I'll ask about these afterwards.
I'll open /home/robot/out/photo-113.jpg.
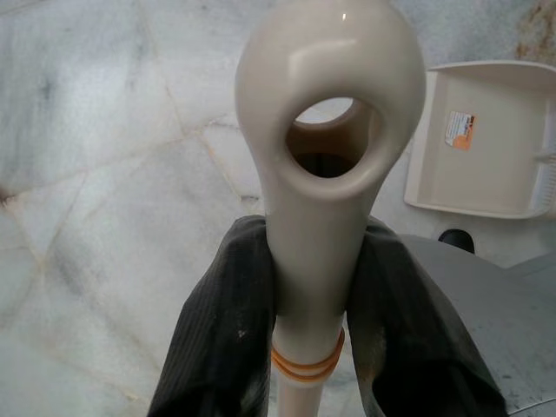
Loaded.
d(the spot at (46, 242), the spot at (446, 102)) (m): 0.780
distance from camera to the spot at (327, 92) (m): 0.061
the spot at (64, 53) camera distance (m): 0.639
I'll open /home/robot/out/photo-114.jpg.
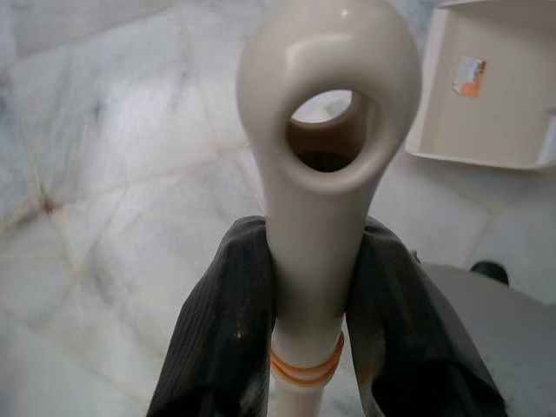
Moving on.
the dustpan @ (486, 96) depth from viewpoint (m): 0.626
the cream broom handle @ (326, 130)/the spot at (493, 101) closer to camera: cream broom handle @ (326, 130)
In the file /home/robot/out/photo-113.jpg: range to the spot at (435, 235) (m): 0.636
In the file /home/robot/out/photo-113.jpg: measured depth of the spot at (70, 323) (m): 0.671
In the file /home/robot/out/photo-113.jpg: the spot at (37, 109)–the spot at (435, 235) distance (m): 0.761
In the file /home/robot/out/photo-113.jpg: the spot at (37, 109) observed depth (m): 0.646
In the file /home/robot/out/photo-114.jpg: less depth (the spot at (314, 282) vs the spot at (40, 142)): spot at (314, 282)
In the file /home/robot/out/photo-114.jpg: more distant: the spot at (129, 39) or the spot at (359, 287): spot at (129, 39)
